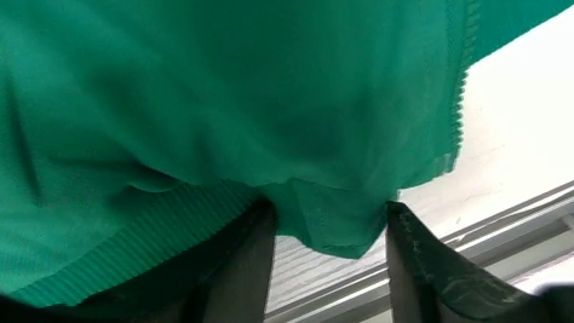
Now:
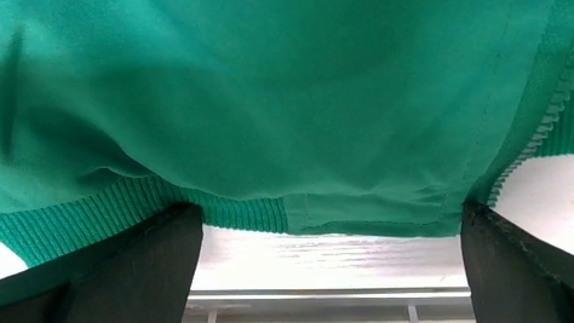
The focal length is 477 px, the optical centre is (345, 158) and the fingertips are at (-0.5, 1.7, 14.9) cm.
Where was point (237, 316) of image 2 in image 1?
out of view
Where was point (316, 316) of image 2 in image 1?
[358, 316]
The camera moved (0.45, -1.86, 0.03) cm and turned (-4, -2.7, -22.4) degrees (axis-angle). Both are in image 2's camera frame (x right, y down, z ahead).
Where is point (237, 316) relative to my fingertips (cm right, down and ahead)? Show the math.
Same point in image 1: out of view, so can't triangulate
Depth ≈ 21.5 cm
Right of the camera = (x − centre x) × depth ÷ focal length = (237 − 345) × 21.5 ÷ 477 = -4.9 cm
Down from the camera = (y − centre y) × depth ÷ focal length = (316 − 158) × 21.5 ÷ 477 = 7.1 cm
Offset = (right, down, depth) − fingertips = (-4.9, 7.1, 21.5) − (-0.5, 1.7, 14.9) = (-4.4, 5.4, 6.6) cm
Would the fingertips close on that exact spot? no
